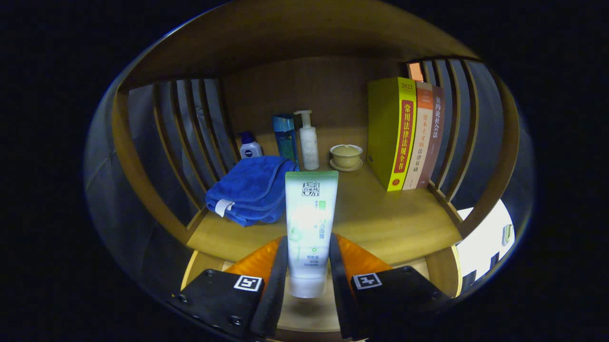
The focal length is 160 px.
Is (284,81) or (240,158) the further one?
(240,158)

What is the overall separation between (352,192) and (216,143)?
1.315ft

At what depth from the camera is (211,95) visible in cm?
33.0

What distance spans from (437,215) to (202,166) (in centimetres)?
57.0

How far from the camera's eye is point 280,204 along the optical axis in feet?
0.98

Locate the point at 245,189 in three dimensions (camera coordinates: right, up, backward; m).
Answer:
(-0.128, -0.028, -0.297)

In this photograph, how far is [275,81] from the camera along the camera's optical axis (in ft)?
1.19

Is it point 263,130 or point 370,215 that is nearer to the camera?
point 370,215

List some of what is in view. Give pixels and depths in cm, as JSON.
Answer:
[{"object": "folded blue towel", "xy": [250, 190], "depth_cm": 29.6}, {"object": "tall blue bottle", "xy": [285, 135], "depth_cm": 39.2}, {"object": "dark blue cap", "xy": [247, 137], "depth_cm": 43.5}, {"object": "small cream lidded cup", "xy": [347, 156], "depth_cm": 39.0}, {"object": "wooden countertop", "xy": [379, 223], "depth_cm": 26.1}, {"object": "wooden slats", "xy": [197, 137], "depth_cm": 30.8}]

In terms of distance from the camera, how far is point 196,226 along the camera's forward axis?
0.933ft

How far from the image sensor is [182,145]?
261 millimetres

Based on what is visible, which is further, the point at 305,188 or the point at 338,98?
the point at 338,98

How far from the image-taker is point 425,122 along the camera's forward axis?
22.9cm

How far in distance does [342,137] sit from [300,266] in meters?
0.42

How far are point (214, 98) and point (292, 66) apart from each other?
0.26 meters

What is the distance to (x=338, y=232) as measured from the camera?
0.26m

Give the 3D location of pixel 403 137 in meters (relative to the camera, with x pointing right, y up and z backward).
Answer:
(0.188, 0.091, -0.258)

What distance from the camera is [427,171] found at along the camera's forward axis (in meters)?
0.29
